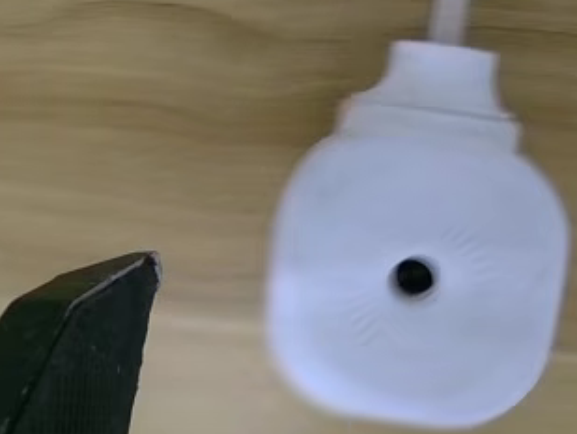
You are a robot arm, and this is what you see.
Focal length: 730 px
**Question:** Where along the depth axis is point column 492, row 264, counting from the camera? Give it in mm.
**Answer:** 129 millimetres

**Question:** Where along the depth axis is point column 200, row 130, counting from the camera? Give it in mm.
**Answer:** 170 millimetres

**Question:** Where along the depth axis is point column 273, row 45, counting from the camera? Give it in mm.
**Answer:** 167 millimetres

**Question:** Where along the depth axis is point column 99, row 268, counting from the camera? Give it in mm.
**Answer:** 102 millimetres

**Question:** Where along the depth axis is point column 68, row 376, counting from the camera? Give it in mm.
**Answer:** 73 millimetres

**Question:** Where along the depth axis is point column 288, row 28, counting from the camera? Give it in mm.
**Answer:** 166 millimetres

